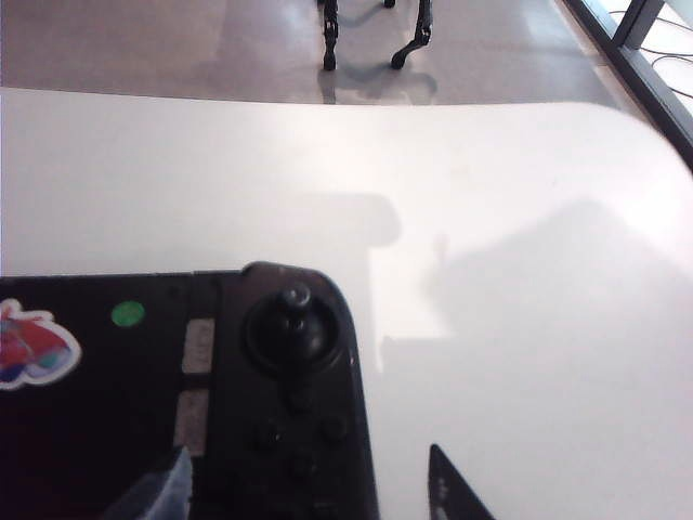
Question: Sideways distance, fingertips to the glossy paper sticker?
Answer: Probably 3.5 inches left.

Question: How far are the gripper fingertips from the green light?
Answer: I'd put it at 3.8 inches.

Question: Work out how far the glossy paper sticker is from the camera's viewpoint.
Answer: Approximately 6.0 inches.

